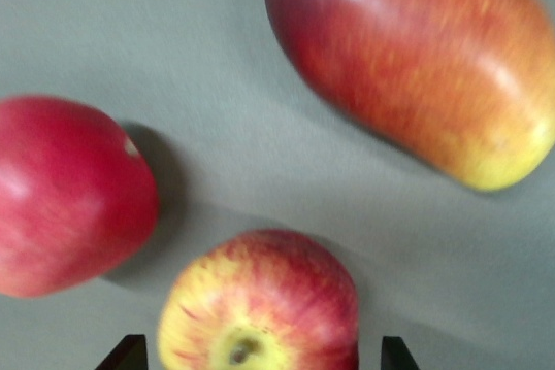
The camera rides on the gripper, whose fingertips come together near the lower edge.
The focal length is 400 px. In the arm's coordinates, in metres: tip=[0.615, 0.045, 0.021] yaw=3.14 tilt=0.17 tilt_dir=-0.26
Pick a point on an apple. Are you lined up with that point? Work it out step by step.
Apple: pixel (258, 349)
Where the gripper would land: (263, 358)
Gap right in the picture ≈ 0.007 m
Gap up in the picture ≈ 0.018 m
Picture right, in the arm's axes = (cos(yaw), sin(yaw)) = (cos(3.14), sin(3.14)) = (-1.000, 0.002)
Picture up, in the arm's axes = (-sin(yaw), cos(yaw)) = (-0.002, -1.000)
Move = gap right × picture right + gap up × picture up = 0.007 × (-1.000, 0.002) + 0.018 × (-0.002, -1.000) = (-0.007, -0.018) m
New position = tip + move = (0.615, 0.045) + (-0.007, -0.018) = (0.608, 0.027) m
Distance to move = √((-0.007)² + (-0.018)²) = 0.019 m
Lined up (within 0.02 m)? 0.019 < 0.02, so yes
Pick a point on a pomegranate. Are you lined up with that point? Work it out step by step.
Pomegranate: pixel (47, 194)
Where the gripper would land: (263, 358)
Gap right in the picture ≈ -0.062 m
Gap up in the picture ≈ 0.070 m
Picture right, in the arm's axes = (cos(yaw), sin(yaw)) = (cos(3.14), sin(3.14)) = (-1.000, 0.002)
Picture up, in the arm's axes = (-sin(yaw), cos(yaw)) = (-0.002, -1.000)
Move = gap right × picture right + gap up × picture up = -0.062 × (-1.000, 0.002) + 0.070 × (-0.002, -1.000) = (0.062, -0.070) m
New position = tip + move = (0.615, 0.045) + (0.062, -0.070) = (0.677, -0.025) m
Distance to move = √(0.062² + (-0.070)²) = 0.094 m
Lined up (within 0.02 m)? 0.094 ≥ 0.02, so no
